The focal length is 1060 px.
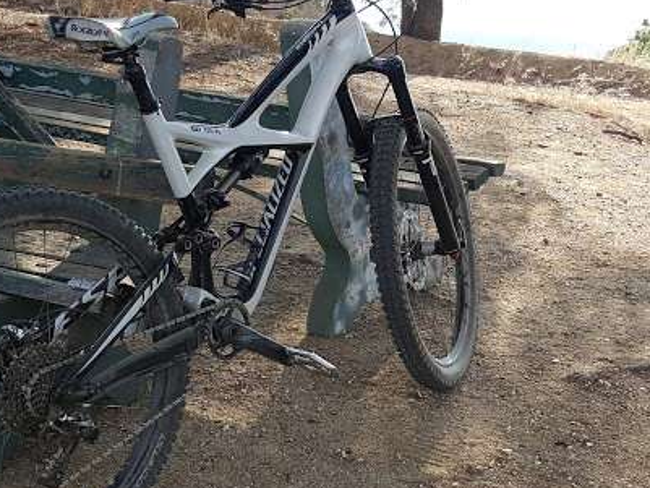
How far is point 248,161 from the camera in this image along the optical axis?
107 inches

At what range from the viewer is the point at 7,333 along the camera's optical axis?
223 cm

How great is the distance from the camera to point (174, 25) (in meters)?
2.53

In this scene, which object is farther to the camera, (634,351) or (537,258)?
(537,258)

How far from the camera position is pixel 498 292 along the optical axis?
4.29 m

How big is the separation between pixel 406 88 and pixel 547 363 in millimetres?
1107

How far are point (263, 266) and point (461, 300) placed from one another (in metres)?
0.95

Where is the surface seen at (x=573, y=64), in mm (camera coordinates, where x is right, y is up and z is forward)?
(3595, 2601, 15233)

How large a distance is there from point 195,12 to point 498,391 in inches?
345

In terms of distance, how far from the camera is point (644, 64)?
16.1 metres

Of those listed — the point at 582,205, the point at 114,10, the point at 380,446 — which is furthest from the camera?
the point at 114,10

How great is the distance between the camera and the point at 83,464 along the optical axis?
111 inches

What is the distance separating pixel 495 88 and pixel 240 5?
294 inches

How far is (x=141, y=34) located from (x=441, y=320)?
76.1 inches

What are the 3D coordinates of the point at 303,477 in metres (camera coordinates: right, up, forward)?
(-0.06, -0.63, 2.82)

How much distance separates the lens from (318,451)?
9.69 feet

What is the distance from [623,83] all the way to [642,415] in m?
11.4

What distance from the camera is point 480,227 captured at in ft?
16.9

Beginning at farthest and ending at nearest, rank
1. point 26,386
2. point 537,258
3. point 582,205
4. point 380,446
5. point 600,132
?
point 600,132, point 582,205, point 537,258, point 380,446, point 26,386

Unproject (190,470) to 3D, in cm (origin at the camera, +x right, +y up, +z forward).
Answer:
(-36, -61, 282)

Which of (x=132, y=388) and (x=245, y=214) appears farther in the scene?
(x=245, y=214)

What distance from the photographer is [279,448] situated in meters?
2.96

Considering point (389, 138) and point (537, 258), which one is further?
point (537, 258)
